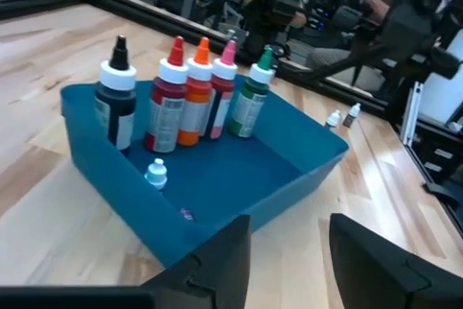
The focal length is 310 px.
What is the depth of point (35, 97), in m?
0.34
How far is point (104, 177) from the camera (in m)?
0.25
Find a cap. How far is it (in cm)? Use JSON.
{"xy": [152, 172], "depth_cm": 25.7}
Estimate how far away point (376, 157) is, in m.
0.56
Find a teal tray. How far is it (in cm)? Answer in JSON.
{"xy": [236, 177], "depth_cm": 36.3}
